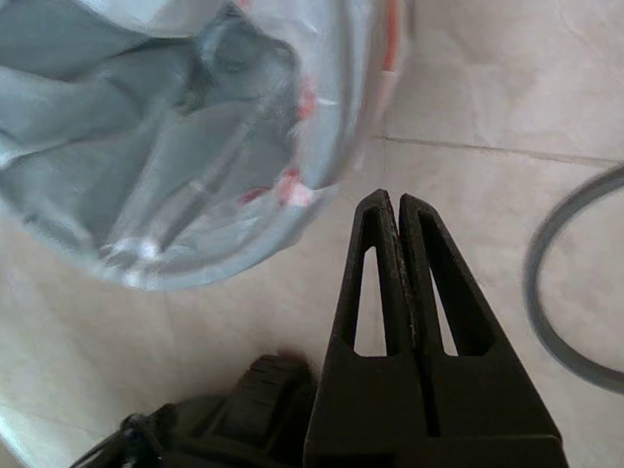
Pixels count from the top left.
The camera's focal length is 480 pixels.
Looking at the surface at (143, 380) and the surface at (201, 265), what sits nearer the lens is the surface at (201, 265).
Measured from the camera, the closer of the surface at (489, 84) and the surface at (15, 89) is the surface at (15, 89).
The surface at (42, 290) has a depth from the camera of 79.2 centimetres.
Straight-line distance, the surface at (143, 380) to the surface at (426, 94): 63.9 centimetres.
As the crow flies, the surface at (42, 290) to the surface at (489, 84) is 73.0 centimetres.
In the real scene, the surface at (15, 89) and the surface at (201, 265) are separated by 15.9 centimetres, point to point.
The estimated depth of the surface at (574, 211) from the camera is 42.5 centimetres.
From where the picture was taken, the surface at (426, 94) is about 44.0 centimetres away.
